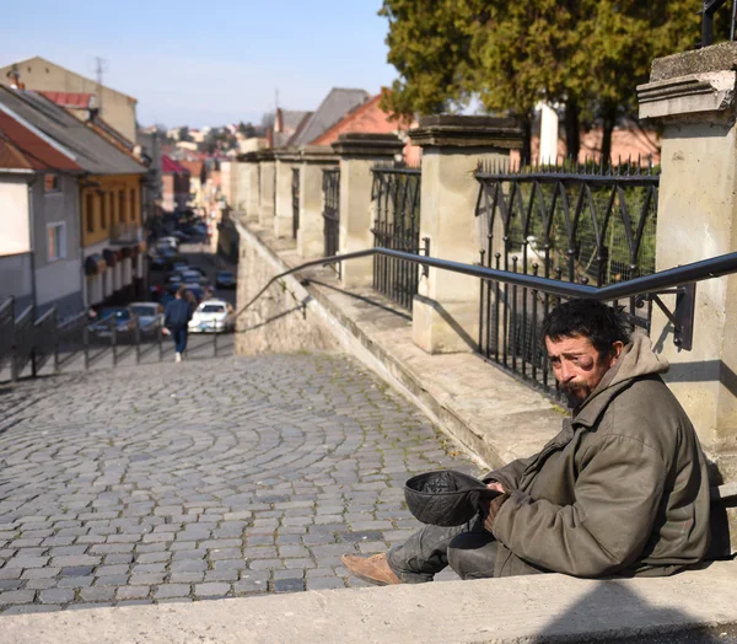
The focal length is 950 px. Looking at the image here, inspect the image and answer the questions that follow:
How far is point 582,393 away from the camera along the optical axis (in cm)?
311

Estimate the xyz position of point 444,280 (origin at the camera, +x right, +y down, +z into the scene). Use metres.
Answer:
(0.57, -0.31, 7.12)

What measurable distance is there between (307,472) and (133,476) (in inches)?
41.3

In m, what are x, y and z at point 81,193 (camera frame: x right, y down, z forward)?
(-11.25, -5.04, 37.28)

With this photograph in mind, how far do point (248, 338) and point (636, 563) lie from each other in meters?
17.5

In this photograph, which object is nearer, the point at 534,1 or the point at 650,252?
the point at 650,252

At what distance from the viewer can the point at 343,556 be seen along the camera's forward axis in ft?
13.0

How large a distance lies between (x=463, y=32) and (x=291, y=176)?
8.93 meters

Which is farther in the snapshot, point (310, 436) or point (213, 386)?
point (213, 386)

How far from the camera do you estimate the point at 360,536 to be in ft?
14.9

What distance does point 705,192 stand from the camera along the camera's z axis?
354 centimetres

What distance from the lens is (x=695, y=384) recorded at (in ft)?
11.9

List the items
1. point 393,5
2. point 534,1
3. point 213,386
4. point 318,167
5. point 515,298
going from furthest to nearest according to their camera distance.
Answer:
point 393,5 > point 534,1 > point 318,167 > point 213,386 > point 515,298

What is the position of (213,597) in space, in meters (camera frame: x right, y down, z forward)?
(-0.62, 1.10, 3.80)

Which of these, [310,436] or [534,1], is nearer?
[310,436]

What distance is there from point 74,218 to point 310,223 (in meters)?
24.7

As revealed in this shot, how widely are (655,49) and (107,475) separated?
15.5 meters

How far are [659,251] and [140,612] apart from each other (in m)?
2.45

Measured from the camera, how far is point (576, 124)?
71.4ft

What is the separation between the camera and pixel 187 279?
176 feet

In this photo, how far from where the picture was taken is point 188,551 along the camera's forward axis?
435 cm

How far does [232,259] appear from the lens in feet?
228

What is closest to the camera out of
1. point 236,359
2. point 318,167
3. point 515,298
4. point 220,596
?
point 220,596
